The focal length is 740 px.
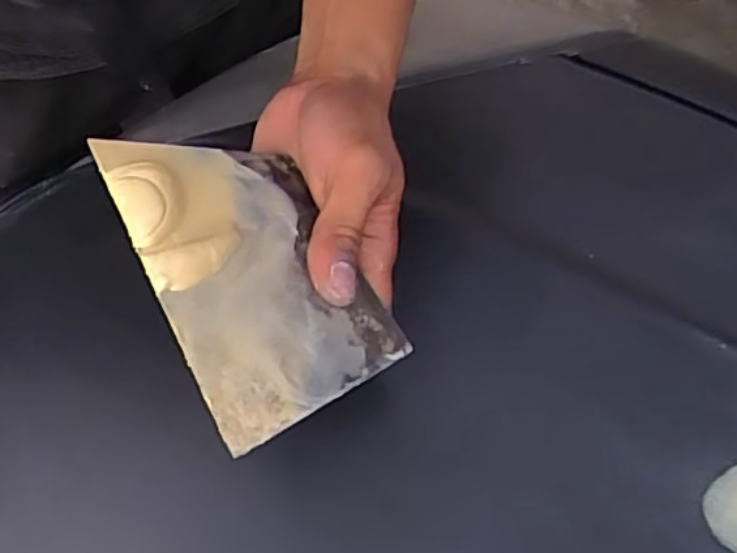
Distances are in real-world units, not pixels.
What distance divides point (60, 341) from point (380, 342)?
167mm

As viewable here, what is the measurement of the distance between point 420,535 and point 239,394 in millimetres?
153

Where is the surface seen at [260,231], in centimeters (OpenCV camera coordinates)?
(-4.9, -2.0, 32.1)

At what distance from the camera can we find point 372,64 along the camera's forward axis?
358 millimetres

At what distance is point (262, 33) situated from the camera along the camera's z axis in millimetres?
634

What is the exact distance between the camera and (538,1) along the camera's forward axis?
1.79 meters

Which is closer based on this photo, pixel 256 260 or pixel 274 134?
pixel 256 260

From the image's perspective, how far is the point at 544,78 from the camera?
0.52 metres

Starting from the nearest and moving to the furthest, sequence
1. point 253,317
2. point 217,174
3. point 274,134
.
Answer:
point 253,317 < point 217,174 < point 274,134

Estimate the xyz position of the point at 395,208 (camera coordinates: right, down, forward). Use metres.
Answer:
(0.010, -0.031, 0.345)

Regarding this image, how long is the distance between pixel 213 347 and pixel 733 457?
0.765ft

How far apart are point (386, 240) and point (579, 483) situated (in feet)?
0.48

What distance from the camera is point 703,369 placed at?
372 millimetres

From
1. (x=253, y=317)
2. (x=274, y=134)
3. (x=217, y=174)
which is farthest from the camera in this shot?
(x=274, y=134)

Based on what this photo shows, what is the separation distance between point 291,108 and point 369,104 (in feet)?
0.14

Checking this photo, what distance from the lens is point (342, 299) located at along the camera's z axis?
0.31m

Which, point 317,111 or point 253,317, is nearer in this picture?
point 253,317

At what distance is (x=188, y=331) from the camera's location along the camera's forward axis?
270 mm

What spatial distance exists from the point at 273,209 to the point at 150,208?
2.51 inches

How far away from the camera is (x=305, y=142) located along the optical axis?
34.0 cm

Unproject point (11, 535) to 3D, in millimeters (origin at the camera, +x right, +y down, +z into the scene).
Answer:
(-163, 119, 318)

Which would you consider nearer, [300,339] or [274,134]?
[300,339]

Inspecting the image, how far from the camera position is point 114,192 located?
29.0cm
